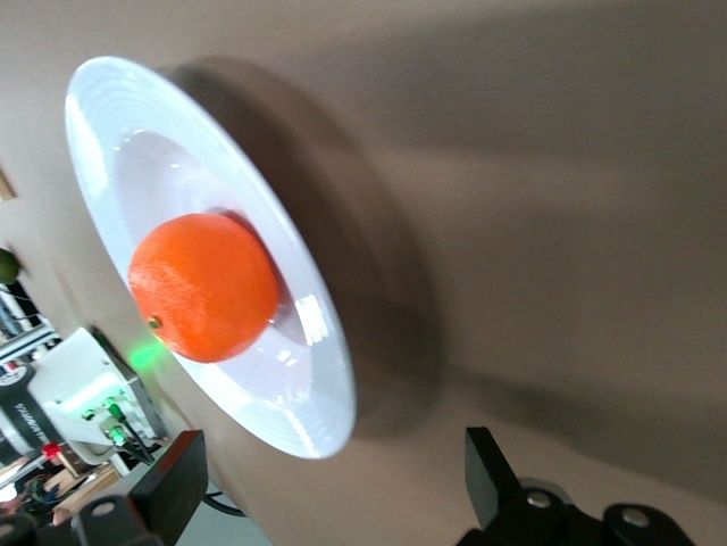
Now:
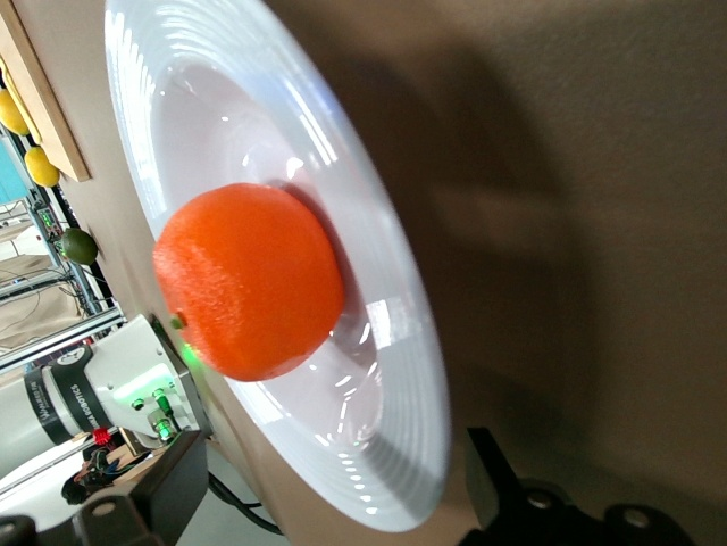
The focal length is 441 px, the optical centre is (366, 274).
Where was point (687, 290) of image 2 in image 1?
[466, 271]
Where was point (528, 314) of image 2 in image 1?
[396, 292]
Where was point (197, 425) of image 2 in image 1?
[150, 429]
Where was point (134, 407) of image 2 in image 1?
[85, 418]
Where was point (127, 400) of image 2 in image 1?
[77, 413]
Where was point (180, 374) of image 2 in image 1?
[129, 381]
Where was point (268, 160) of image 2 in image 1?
[207, 194]
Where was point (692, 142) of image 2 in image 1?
[452, 196]
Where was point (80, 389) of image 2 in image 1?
[26, 407]
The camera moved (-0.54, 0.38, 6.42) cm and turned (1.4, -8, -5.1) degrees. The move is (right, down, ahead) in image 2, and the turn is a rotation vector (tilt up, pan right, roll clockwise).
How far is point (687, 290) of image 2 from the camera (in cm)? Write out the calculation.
Match in image 1: (466, 271)
Lens distortion: small
Without the rotation = (466, 271) rotated by (-1.4, 8, 5.1) degrees = (533, 294)
Disparity in x = 533 − 687 = -154 px
Pixels from centre = 533 − 366 = 167 px
Depth = (focal length × move right − pixels from centre × move ahead) / disparity = (441 × (-0.54) − 167 × 6.42) / (-154) = (-238.14 − 1072.14) / (-154) = -1310.28 / (-154) = 8.5 cm
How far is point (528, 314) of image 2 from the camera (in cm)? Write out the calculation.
Match in image 1: (396, 292)
Lens distortion: small
Without the rotation = (396, 292) rotated by (-1.4, 8, 5.1) degrees = (457, 309)
Disparity in x = 457 − 528 = -71 px
Pixels from centre = 457 − 366 = 91 px
Depth = (focal length × move right − pixels from centre × move ahead) / disparity = (441 × (-0.54) − 91 × 6.42) / (-71) = (-238.14 − 584.22) / (-71) = -822.36 / (-71) = 11.6 cm
